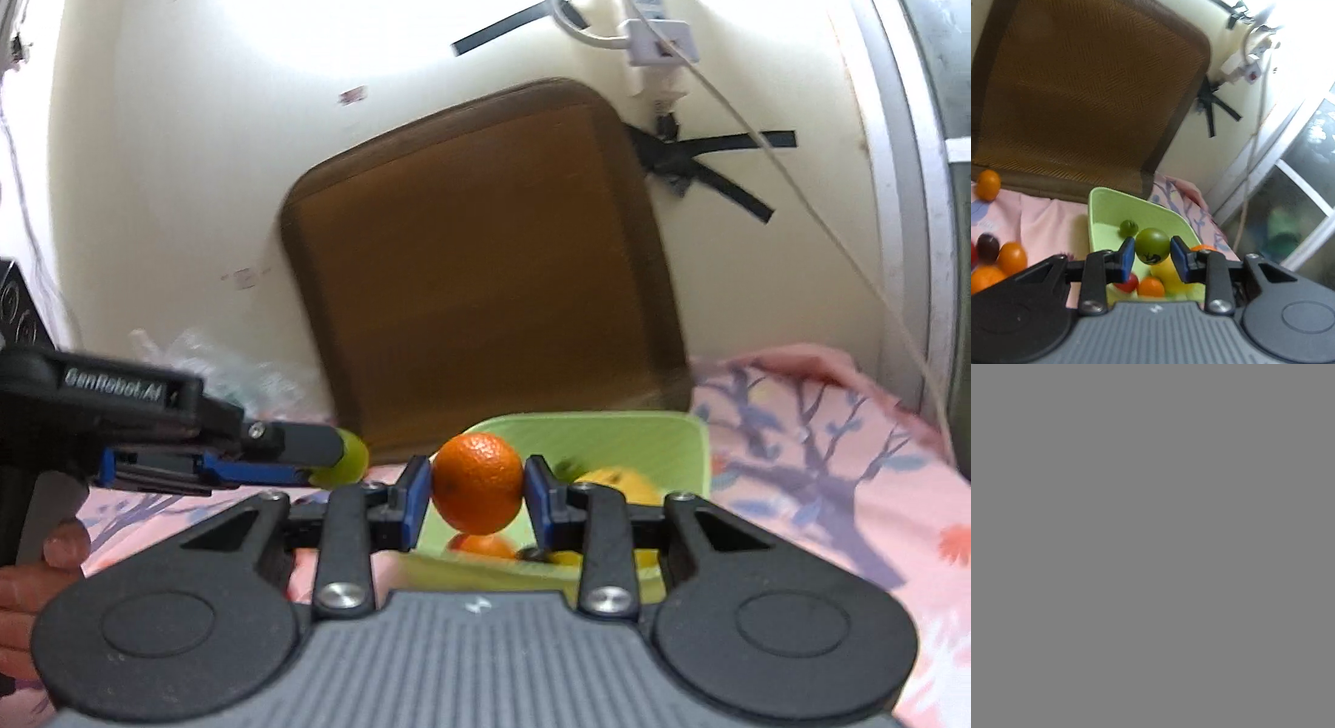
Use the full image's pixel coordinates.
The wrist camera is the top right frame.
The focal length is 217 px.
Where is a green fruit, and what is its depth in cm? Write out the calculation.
Position in the image: (1152, 246)
Edges: (1152, 227), (1152, 265)
Apparent span = 265 − 227 = 38 px
True span ≈ 2.6 cm
Depth = focal length × true span / apparent span = 217 × 2.6 / 38 = 14.8 cm
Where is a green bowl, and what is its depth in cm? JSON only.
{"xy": [1103, 206], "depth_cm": 29.8}
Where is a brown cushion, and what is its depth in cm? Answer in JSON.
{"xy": [1080, 93], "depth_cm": 28.2}
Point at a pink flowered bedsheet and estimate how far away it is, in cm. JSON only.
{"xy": [1039, 212], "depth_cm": 24.3}
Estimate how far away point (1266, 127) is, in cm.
53.9
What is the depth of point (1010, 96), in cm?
23.4
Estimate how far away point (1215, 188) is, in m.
0.639
